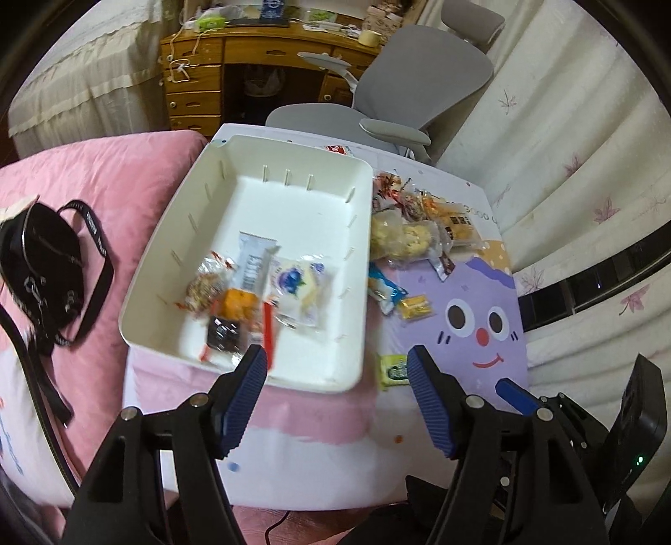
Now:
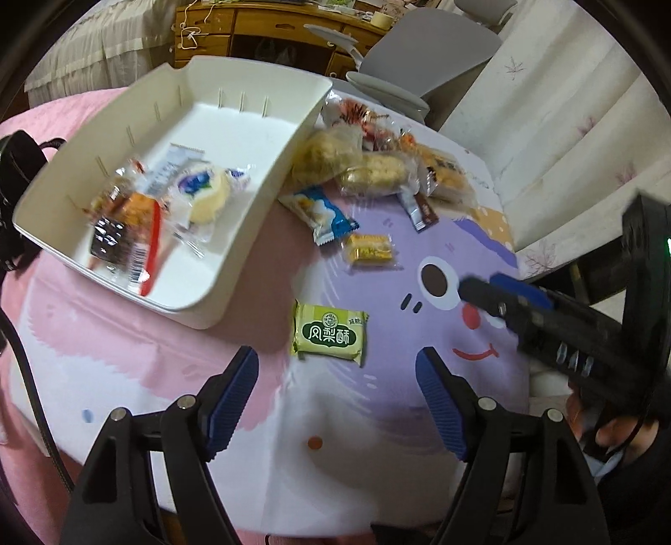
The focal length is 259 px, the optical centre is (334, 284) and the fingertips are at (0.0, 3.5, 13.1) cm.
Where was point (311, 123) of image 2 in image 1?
[372, 218]
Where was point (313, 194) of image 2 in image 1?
[373, 272]
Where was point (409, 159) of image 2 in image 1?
[432, 224]
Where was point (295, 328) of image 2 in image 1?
[381, 372]
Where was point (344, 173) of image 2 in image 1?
[392, 252]
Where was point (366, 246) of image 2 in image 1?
[414, 307]
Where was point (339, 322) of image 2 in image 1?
[404, 363]
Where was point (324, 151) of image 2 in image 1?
[378, 238]
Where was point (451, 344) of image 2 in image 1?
[470, 360]
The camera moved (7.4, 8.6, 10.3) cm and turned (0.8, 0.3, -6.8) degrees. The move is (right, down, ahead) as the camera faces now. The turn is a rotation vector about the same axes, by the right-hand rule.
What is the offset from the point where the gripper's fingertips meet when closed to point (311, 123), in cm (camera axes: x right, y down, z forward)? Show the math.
Match in image 1: (372, 218)
Lens distortion: too large to triangulate
Depth ≈ 24.2 cm
Right of the camera ≈ -2.5 cm
Down from the camera ≈ -17.6 cm
From the fingertips = (right, down, depth) − fingertips = (-2.5, -17.6, 24.2) − (0.0, 3.5, 13.1) = (-2.5, -21.1, 11.1) cm
If I closed now, would that point be between the fingertips? no
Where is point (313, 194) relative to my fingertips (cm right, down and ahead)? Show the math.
Match in image 1: (373, 272)
Lens distortion: small
Corrected for the turn = (373, 272) rotated by (-0.8, -0.3, 6.8) degrees = (373, 280)
Parallax in y = 280 − 194 = 86 px
Pixels from centre = 280 − 284 = -4 px
Depth = (focal length × move down − pixels from centre × move ahead) ÷ parallax = (259 × 8.6 − (-4) × 10.3) ÷ 86 = (2227.4 − (-41.2)) ÷ 86 = 2268.6 ÷ 86 = 26.4 cm
Right of the camera ≈ -2.2 cm
Down from the camera ≈ -9.7 cm
From the fingertips = (right, down, depth) − fingertips = (-2.2, -9.7, 26.4) − (0.0, 3.5, 13.1) = (-2.2, -13.2, 13.3) cm
If I closed now, would that point be between the fingertips? no
